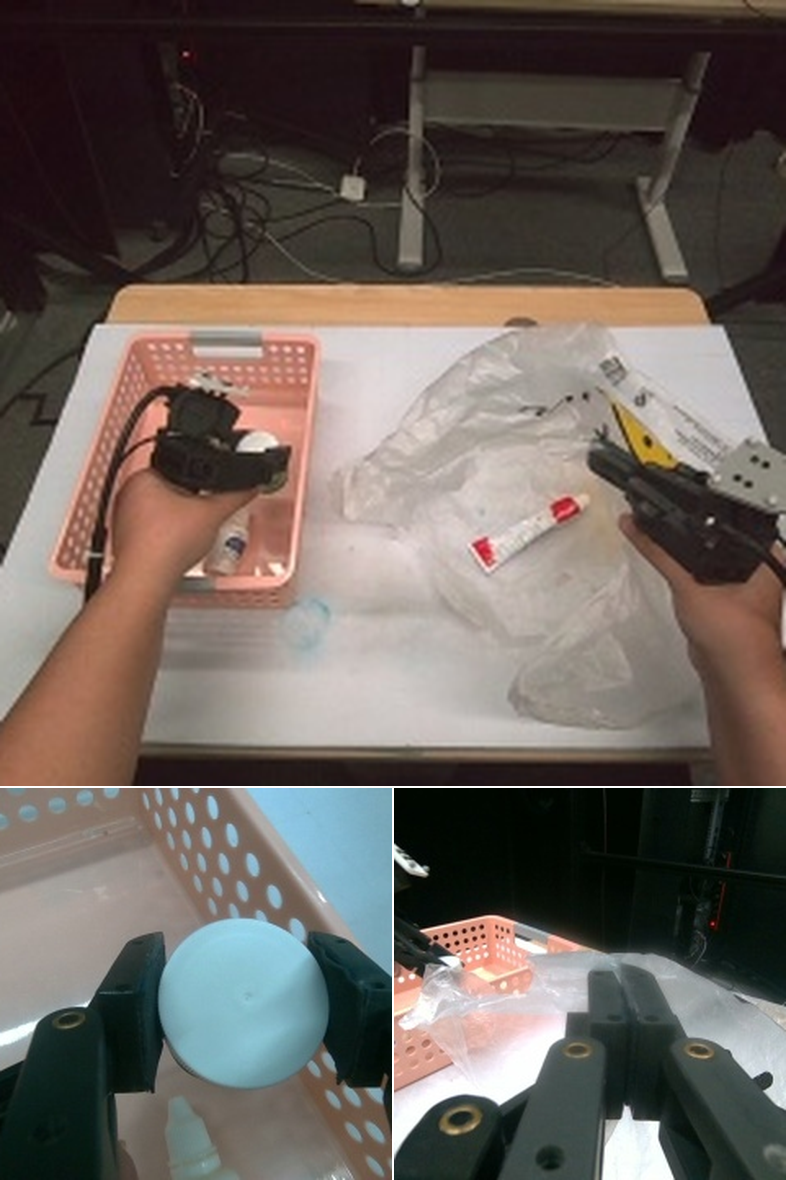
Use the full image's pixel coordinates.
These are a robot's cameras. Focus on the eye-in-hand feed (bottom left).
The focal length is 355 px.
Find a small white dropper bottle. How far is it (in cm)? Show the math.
Position in the image: (191, 1135)
Endpoints: (169, 1162), (209, 1136)
Apparent size = √((209 - 169)² + (1162 - 1136)²) = 48 px
True size ≈ 1.8 cm
Distance = focal length × true size / apparent size = 355 × 1.8 / 48 = 13.3 cm
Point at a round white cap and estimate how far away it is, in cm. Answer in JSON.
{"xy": [244, 1002], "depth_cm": 9.0}
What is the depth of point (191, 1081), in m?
0.165
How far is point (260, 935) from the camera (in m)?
0.095
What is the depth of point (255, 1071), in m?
0.088
